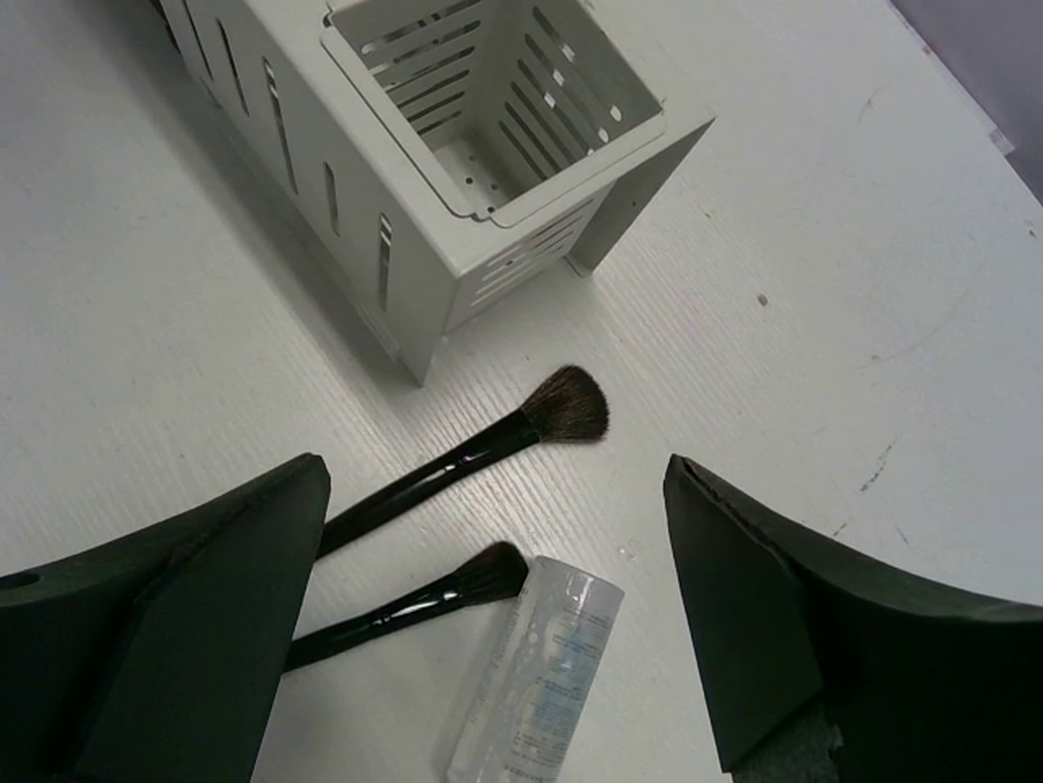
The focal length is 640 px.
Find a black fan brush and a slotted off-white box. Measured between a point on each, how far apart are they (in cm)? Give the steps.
Black fan brush: at (491, 578), depth ≈ 27.7 cm
Slotted off-white box: at (465, 145), depth ≈ 30.1 cm
Gap across the image ≈ 19.8 cm
Depth gap = 30.1 − 27.7 = 2.4 cm
Total distance = √(gap across the image² + depth gap²) = √(19.8² + 2.4²) = 19.9 cm
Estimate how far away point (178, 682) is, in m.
0.087
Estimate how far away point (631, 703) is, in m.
0.287
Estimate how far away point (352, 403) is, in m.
0.289
